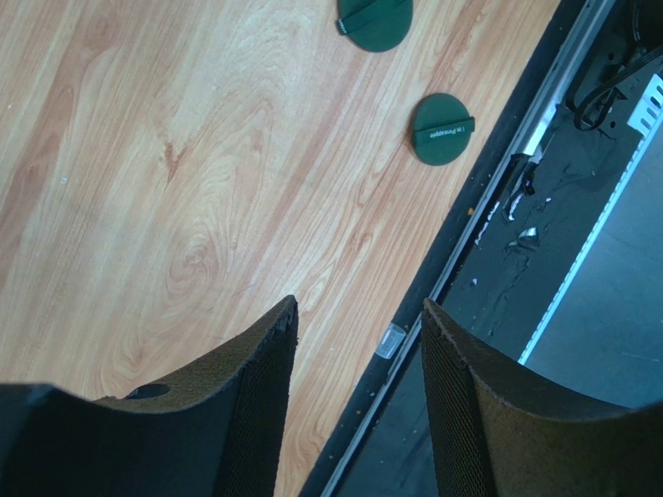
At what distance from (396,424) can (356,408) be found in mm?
46

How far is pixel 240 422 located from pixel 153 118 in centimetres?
23.9

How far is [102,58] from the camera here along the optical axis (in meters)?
0.26

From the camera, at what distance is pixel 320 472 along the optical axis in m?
0.40

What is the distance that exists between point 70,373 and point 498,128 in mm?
359

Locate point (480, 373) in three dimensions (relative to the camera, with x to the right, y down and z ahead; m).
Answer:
(0.029, 0.024, 0.084)

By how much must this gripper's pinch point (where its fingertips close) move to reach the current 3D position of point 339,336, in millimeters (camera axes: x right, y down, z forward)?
(-2, 50, 212)

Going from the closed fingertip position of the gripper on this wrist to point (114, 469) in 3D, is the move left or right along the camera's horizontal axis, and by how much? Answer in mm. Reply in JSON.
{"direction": "left", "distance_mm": 31}

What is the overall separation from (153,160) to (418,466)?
0.36 metres

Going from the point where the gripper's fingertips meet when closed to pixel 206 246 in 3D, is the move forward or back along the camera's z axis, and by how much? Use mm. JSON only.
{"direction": "forward", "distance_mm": 157}

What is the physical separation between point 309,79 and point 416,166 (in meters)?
0.10

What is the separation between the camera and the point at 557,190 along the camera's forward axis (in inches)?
15.18

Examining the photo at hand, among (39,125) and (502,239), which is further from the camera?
(502,239)

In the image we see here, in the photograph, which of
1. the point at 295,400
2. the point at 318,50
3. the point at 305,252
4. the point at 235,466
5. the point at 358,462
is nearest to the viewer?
the point at 235,466

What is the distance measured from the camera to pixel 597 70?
0.36 m

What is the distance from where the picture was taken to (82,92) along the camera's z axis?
0.26m

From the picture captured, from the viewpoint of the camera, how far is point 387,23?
0.29 metres

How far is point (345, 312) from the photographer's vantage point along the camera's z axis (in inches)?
14.02

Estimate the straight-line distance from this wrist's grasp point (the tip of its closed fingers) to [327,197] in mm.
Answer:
183

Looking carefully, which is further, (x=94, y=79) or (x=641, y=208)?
(x=641, y=208)

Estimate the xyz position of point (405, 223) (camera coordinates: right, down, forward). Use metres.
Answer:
(0.058, -0.019, 0.350)

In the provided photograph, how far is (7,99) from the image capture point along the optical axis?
9.81 inches

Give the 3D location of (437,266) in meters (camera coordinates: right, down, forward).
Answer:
(0.091, 0.016, 0.378)

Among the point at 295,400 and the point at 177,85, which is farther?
the point at 295,400

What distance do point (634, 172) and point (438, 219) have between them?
0.21 meters

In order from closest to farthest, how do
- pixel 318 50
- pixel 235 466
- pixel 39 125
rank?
pixel 235 466 → pixel 39 125 → pixel 318 50

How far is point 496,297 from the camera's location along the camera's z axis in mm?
400
